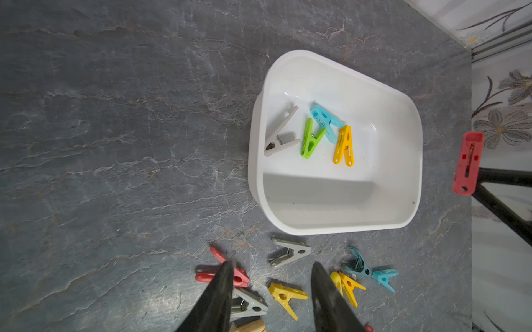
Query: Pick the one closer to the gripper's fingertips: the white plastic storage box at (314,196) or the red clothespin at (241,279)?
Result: The red clothespin
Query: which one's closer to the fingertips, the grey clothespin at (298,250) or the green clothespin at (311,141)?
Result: The grey clothespin
